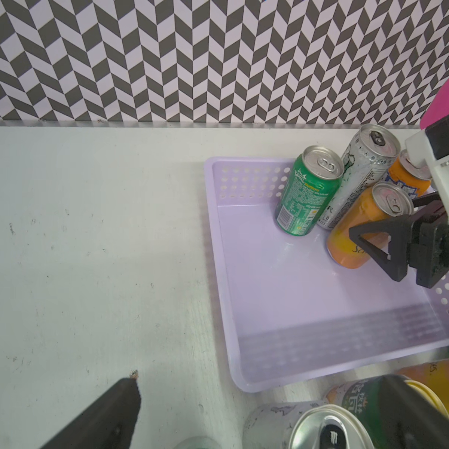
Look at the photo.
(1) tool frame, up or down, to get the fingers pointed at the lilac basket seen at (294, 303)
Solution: down
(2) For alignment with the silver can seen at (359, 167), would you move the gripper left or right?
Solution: right
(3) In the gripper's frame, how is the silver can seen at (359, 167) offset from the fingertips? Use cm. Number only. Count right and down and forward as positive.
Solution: 13.9, -2.4, 24.9
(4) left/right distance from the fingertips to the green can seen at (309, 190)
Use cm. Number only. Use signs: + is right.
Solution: 7.9
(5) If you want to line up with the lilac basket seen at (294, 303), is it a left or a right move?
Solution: right
